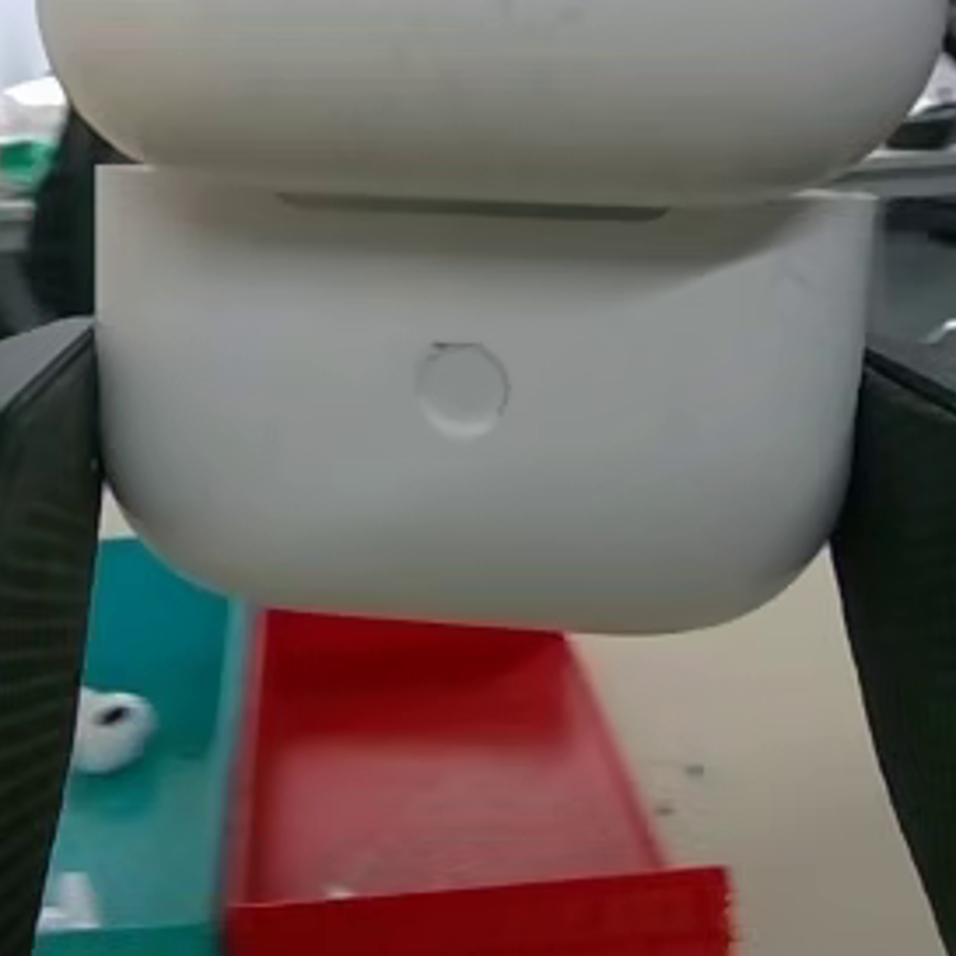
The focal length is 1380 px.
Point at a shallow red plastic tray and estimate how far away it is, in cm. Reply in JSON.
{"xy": [463, 926], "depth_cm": 20.4}
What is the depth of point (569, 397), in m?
0.087
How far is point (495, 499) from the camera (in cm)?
8.8
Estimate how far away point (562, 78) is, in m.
0.076
